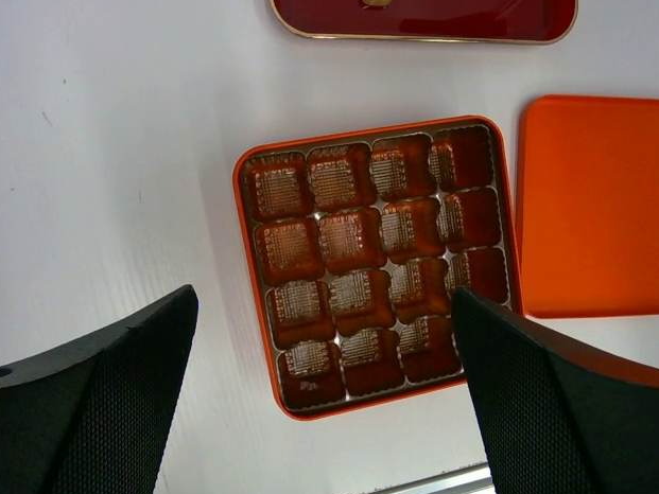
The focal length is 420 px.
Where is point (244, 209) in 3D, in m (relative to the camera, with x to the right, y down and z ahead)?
(-0.053, -0.023, 0.260)

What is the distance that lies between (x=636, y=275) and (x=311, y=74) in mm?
329

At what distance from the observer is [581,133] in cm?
34.4

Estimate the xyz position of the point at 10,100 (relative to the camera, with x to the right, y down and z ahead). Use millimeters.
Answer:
(-218, -100, 283)

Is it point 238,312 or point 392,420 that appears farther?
point 392,420

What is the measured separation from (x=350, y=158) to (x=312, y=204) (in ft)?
0.15

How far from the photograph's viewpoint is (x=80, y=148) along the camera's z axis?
0.29 m

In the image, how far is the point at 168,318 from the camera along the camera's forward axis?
0.408 ft

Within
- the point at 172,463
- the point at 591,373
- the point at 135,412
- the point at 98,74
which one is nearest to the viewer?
the point at 591,373

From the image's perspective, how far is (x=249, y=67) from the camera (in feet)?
1.00

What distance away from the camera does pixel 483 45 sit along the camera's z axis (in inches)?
12.92

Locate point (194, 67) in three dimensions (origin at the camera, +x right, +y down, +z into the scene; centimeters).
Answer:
(-9.7, -12.9, 29.8)

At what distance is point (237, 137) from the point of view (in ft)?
1.01

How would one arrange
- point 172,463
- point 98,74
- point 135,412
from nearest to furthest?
1. point 135,412
2. point 98,74
3. point 172,463

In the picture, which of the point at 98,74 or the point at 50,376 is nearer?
the point at 50,376

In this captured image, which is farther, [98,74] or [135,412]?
[98,74]

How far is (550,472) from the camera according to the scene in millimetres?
85

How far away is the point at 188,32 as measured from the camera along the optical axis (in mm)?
296

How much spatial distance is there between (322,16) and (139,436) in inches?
11.86

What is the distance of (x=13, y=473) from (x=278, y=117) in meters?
0.28

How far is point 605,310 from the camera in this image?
0.36m

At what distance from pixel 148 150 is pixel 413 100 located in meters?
0.20
